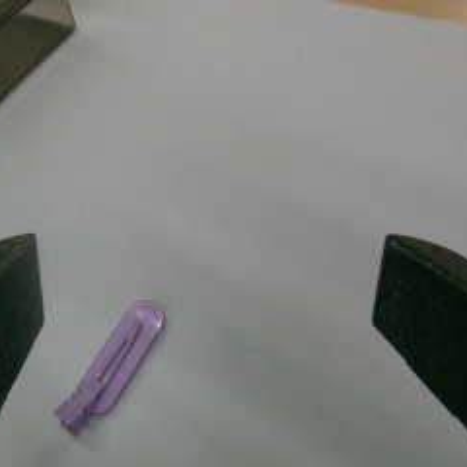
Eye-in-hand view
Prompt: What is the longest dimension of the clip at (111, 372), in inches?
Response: 2 inches

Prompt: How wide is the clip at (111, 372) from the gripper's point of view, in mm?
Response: 14 millimeters

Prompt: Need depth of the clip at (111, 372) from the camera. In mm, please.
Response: 152 millimeters

